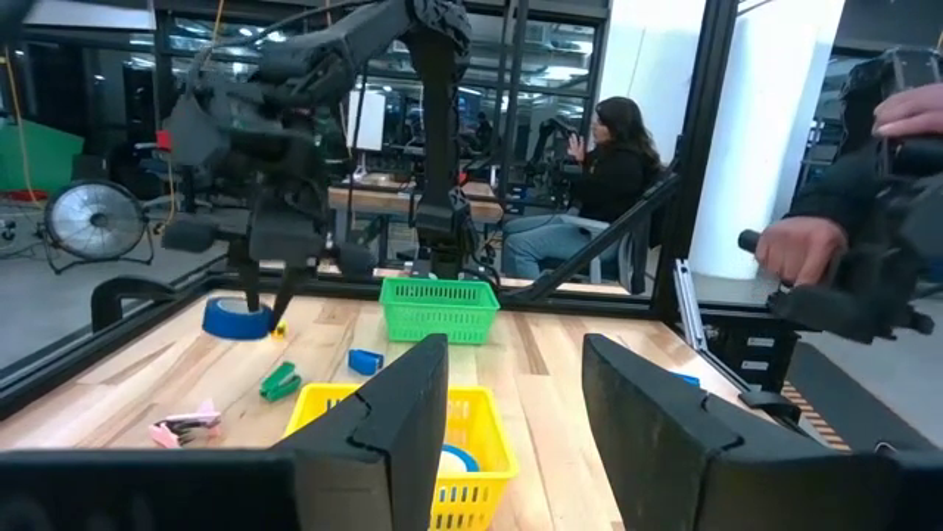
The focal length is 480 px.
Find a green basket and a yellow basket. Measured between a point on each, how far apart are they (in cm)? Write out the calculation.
Green basket: pixel (430, 307), depth: about 60.4 cm
Yellow basket: pixel (469, 493), depth: about 30.4 cm
Offset in the image plane: about 10.9 cm
Depth offset = 60.4 - 30.4 = 30.0 cm
Total distance = sqrt(offset in the image plane^2 + depth offset^2) = sqrt(10.9^2 + 30.0^2) = 31.9 cm
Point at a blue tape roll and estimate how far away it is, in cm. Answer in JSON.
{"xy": [237, 325], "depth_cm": 45.2}
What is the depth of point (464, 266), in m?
0.770
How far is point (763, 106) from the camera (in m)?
3.456
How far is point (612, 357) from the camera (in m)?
0.090
